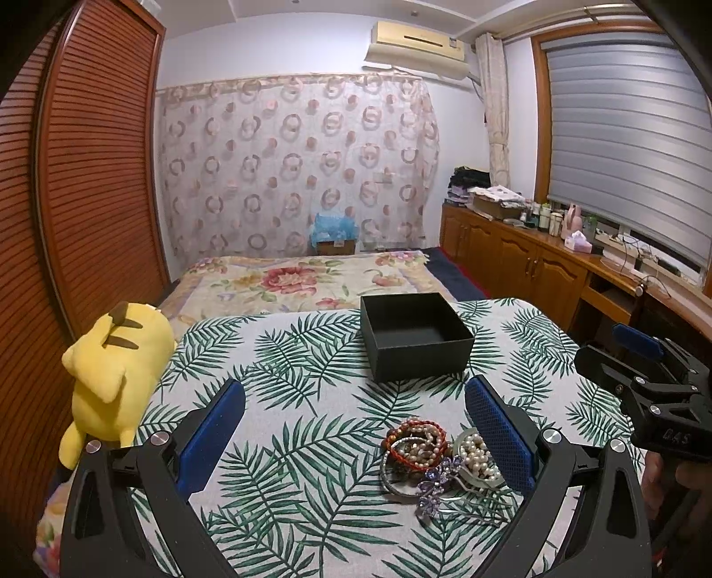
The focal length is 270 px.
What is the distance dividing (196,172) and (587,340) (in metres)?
2.945

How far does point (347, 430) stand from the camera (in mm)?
267

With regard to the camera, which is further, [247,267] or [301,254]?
[301,254]

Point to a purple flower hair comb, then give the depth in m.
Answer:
(433,485), 0.189 m

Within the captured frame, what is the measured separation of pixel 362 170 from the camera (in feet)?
6.589

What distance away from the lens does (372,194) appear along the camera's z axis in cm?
211.1

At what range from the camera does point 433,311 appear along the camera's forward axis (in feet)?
1.405

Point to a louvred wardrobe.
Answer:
[90,178]

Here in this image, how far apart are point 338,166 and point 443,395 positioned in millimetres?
2057

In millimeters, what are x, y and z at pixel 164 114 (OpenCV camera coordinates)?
(-1526, -1505, 1374)

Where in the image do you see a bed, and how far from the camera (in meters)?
(307, 277), 1.290 meters

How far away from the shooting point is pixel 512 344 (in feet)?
1.288

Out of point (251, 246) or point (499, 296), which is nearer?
point (499, 296)

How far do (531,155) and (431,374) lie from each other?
7.005ft

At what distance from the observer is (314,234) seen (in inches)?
83.63

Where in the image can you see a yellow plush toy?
(114, 377)

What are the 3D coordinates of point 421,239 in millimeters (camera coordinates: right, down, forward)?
(578, -561, 2329)

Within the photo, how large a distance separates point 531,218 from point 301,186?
1749 mm

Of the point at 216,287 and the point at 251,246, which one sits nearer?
the point at 216,287

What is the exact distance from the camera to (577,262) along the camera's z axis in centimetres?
103.1

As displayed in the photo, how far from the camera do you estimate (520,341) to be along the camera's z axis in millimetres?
400
